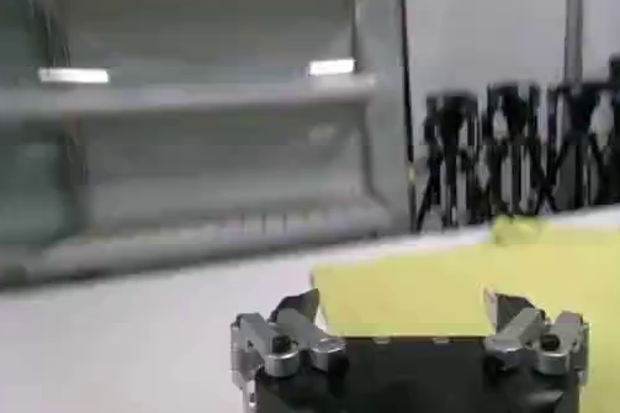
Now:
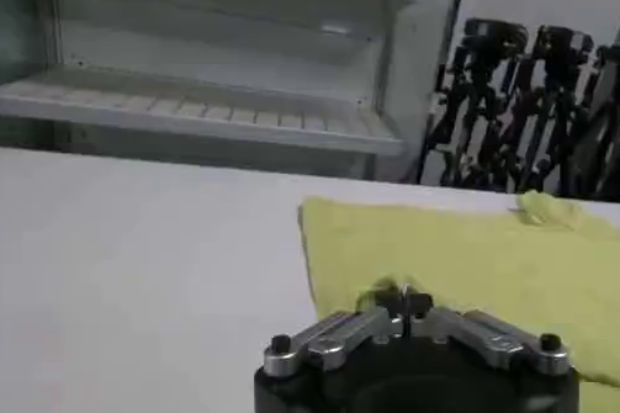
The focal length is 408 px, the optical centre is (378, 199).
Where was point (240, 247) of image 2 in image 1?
[268, 310]
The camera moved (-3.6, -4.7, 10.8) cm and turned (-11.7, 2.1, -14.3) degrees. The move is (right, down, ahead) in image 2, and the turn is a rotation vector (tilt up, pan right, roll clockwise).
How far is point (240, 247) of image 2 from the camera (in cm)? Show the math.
In image 1: (268, 310)
Lens distortion: small
With the camera's turn undone = (268, 310) rotated by (11.7, -2.1, 14.3) degrees = (242, 194)
Parallax in y = 194 - 247 = -53 px
Pixels from centre = 194 - 199 = -5 px
Depth = (focal length * move down - pixels from centre * move ahead) / parallax = (408 * (-4.7) - (-5) * 10.8) / (-53) = (-1917.6 - (-54)) / (-53) = -1863.6 / (-53) = 35.2 cm
